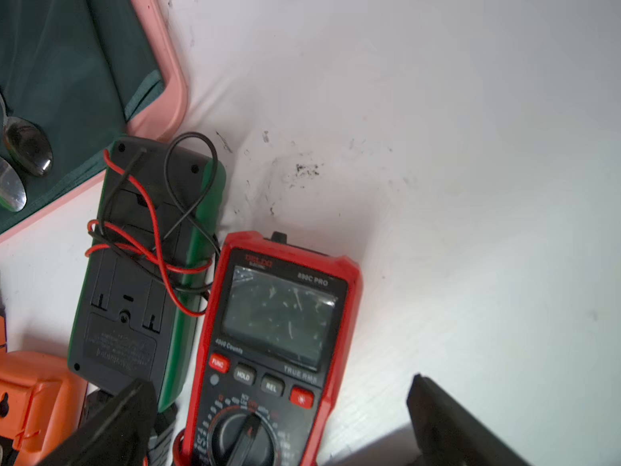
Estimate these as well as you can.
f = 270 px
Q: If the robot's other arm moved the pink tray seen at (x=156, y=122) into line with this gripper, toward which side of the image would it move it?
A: right
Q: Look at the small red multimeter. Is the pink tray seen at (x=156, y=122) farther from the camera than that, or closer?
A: farther
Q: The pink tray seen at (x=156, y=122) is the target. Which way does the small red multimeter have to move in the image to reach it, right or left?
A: left
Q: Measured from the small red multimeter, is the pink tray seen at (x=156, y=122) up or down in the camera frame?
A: up
